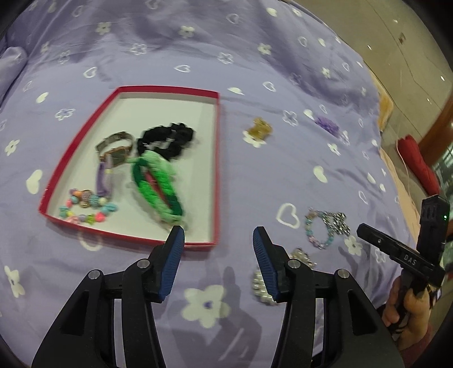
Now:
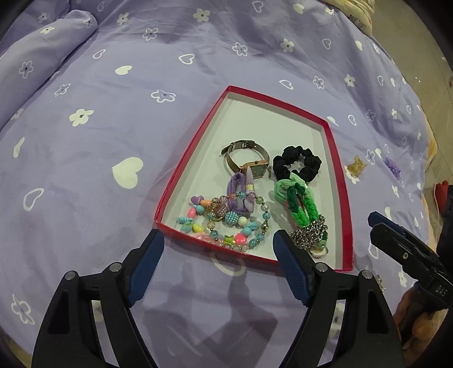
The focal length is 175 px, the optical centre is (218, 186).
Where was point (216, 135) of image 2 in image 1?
[97, 135]
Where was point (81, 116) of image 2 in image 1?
[11, 146]
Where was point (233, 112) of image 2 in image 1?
[122, 110]
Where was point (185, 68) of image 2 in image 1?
[88, 81]
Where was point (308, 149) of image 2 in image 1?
[181, 124]
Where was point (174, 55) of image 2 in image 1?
[80, 72]
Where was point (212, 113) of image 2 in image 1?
[94, 117]
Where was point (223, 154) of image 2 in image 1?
[98, 150]
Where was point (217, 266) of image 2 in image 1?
[81, 243]
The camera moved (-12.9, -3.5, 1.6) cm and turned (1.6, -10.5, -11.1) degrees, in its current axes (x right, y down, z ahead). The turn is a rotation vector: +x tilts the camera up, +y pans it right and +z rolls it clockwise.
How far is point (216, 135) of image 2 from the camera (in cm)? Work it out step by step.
Same point in image 1: (97, 135)
Lens distortion: too large to triangulate
Estimated depth ≈ 24.3 cm
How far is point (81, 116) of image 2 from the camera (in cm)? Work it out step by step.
Same point in image 1: (11, 146)
Lens distortion: too large to triangulate
Estimated depth ≈ 19.7 cm
